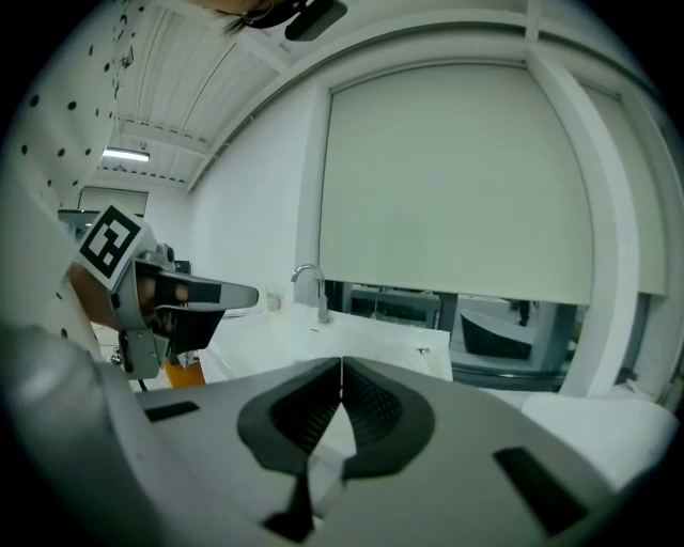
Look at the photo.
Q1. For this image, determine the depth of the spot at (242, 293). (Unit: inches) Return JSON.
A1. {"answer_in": 6.2}

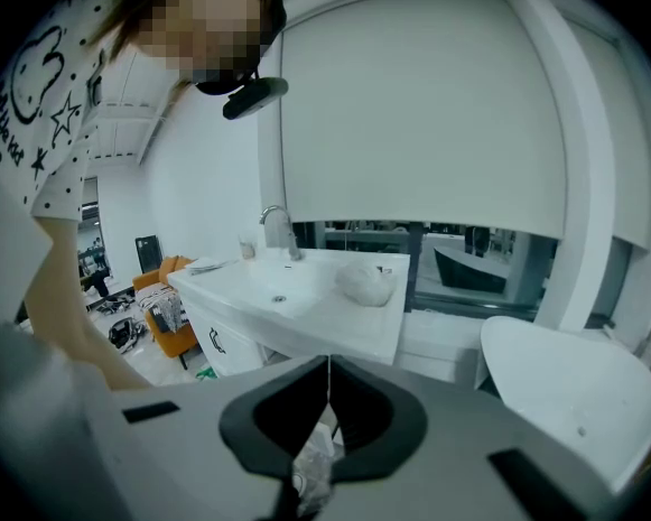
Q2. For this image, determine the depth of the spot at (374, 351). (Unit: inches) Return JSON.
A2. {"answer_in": 9.0}

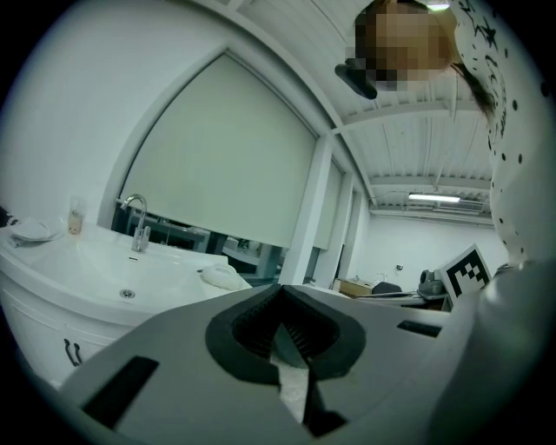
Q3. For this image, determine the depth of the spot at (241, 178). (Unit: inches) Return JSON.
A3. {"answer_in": 39.9}

